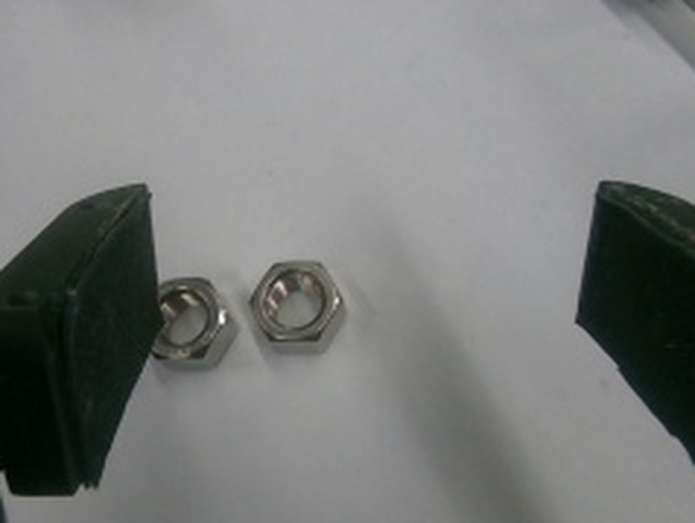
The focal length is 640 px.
Q1. Is the nut at pixel (293, 279) small enough across to fit a 0.053 metres opening? Answer in JSON.
A1. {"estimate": true}

Q2. Range to the nut at pixel (293, 279)? In m, please. Answer in JSON.
A2. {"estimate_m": 0.160}

